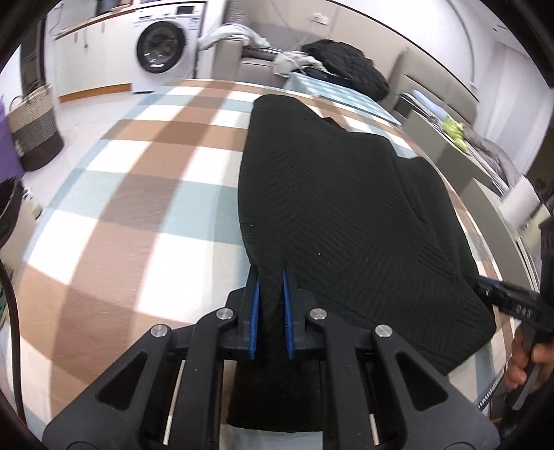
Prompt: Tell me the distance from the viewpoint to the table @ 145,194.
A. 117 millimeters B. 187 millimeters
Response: B

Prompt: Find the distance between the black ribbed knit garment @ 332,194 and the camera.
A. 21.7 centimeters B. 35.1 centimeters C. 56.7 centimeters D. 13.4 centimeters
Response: A

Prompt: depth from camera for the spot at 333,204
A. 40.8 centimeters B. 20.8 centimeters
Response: B

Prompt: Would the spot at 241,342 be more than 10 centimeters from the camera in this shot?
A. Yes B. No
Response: B

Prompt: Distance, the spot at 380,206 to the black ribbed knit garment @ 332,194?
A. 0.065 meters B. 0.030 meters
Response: A

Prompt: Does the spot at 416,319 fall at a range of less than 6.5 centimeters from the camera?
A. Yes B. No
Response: B

